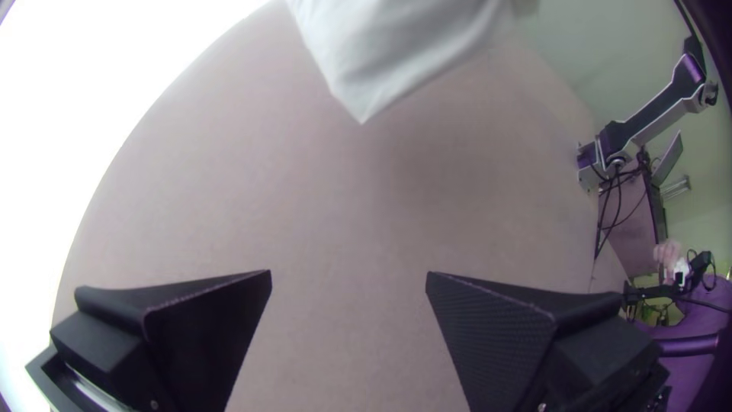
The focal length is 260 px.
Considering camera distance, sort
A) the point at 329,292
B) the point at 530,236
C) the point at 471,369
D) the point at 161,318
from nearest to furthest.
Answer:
the point at 161,318
the point at 471,369
the point at 329,292
the point at 530,236

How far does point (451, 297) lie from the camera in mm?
84

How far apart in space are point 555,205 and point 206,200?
495 millimetres

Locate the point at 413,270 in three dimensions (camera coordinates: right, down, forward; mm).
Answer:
(69, 62, 264)

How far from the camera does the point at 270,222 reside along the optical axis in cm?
24.7

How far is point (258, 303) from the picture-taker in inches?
3.72

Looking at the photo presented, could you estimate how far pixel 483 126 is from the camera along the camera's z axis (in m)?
0.332

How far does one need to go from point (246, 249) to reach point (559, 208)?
46.4cm

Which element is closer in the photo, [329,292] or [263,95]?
[329,292]

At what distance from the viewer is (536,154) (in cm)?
34.8

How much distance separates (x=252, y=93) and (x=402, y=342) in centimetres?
32.3

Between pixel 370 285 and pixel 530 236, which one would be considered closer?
pixel 370 285

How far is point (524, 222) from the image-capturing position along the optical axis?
311 millimetres

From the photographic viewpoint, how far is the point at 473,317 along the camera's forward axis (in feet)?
0.219

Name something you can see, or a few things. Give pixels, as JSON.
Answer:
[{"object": "t-shirt", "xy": [396, 53]}]

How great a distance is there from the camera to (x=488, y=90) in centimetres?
35.5

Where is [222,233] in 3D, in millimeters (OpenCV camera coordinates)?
(-122, 21, 236)

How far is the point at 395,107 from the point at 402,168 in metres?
0.083
